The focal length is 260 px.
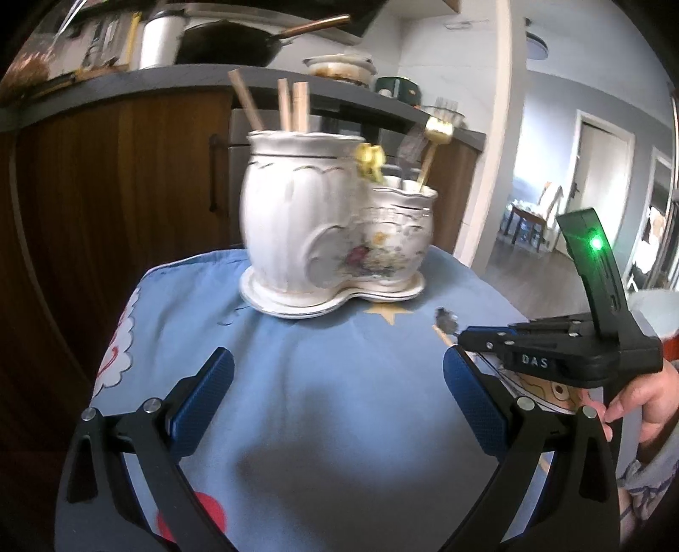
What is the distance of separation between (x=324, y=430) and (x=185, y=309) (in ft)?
0.502

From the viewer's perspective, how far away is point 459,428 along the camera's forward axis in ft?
0.462

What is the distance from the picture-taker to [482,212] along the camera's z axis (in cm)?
101.6

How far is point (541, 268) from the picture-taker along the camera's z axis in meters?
2.014

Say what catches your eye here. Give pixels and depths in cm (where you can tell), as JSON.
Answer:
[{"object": "blue cloth", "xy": [340, 425], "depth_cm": 14.2}, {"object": "gold fork", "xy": [437, 136], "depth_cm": 23.6}, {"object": "black pan", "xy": [238, 43]}, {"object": "white double ceramic utensil holder", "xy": [331, 221], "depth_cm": 17.2}]

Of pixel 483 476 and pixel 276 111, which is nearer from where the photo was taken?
pixel 483 476

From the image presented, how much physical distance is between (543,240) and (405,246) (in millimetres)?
3432

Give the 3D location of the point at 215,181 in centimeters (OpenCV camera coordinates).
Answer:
(-23.2, -18.6, 43.9)

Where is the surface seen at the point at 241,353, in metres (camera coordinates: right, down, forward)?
(-0.069, 0.055, 0.177)

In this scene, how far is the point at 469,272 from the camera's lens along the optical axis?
1.148ft

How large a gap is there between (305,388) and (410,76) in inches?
61.36

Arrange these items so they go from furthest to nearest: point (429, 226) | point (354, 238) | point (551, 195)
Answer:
point (551, 195), point (429, 226), point (354, 238)

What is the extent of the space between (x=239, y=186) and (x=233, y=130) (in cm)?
11.6

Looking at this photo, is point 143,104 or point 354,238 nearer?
point 354,238

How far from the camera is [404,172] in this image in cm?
25.6

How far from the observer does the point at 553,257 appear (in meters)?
2.452

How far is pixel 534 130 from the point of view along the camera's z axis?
226.1cm

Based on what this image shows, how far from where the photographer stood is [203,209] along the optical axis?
0.453 meters
